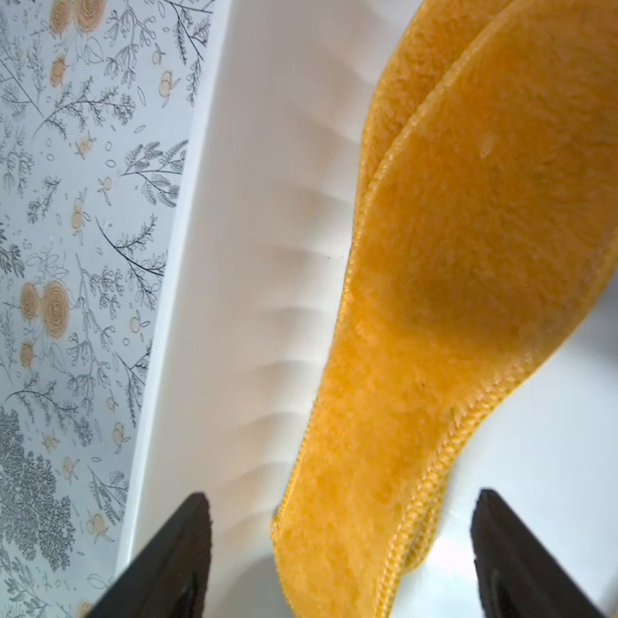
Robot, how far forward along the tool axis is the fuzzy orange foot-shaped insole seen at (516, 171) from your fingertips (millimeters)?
About 61 mm.
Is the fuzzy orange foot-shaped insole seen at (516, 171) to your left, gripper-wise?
No.
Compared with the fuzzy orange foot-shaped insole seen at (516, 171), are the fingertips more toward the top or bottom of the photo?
Bottom.
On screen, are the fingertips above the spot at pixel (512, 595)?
Yes.
